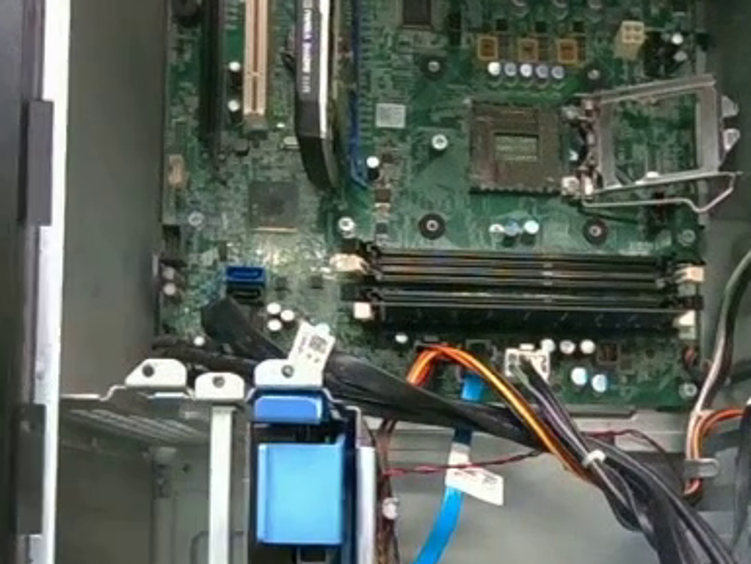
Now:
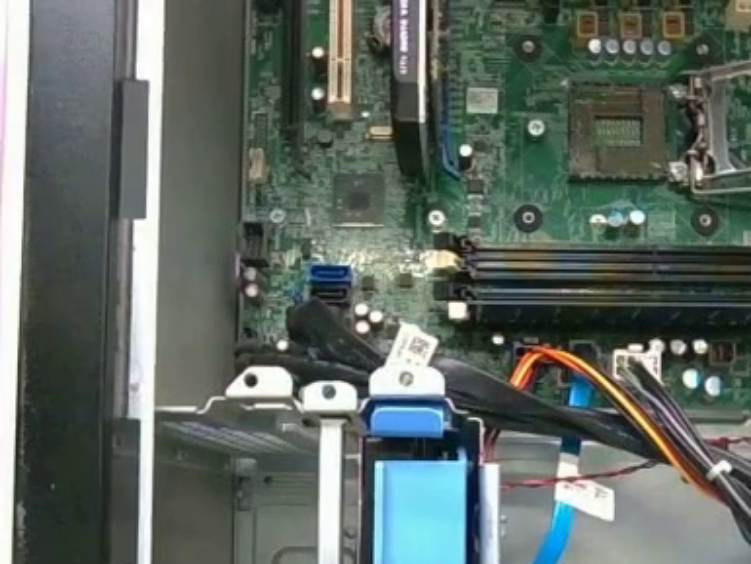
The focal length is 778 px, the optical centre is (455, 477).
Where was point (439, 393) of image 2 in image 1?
[317, 384]
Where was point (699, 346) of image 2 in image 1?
[587, 346]
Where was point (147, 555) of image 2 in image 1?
[51, 525]
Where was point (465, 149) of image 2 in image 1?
[372, 161]
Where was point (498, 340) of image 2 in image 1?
[401, 339]
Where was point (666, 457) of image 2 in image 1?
[546, 446]
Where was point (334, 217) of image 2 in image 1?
[250, 221]
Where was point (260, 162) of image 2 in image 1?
[180, 168]
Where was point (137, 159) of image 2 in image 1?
[43, 172]
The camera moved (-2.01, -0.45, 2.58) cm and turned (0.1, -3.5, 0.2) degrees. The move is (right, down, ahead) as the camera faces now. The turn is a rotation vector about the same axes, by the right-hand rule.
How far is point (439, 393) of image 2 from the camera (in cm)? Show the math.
In image 1: (317, 384)
Lens distortion: small
Without the rotation = (317, 384) rotated by (-0.1, 3.5, -0.2) degrees = (365, 387)
Disparity in x = 365 - 439 = -74 px
Pixels from centre = 365 - 455 = -90 px
Depth = (focal length * move right - pixels from centre * move ahead) / disparity = (778 * (-2.01) - (-90) * 2.58) / (-74) = (-1563.78 - (-232.2)) / (-74) = -1331.58 / (-74) = 18.0 cm
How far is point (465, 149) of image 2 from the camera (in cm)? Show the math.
In image 1: (372, 161)
Lens distortion: small
Without the rotation = (372, 161) rotated by (-0.1, 3.5, -0.2) degrees = (419, 164)
Disparity in x = 419 - 465 = -46 px
Pixels from centre = 419 - 455 = -36 px
Depth = (focal length * move right - pixels from centre * move ahead) / disparity = (778 * (-2.01) - (-36) * 2.58) / (-46) = (-1563.78 - (-92.88)) / (-46) = -1470.9 / (-46) = 32.0 cm
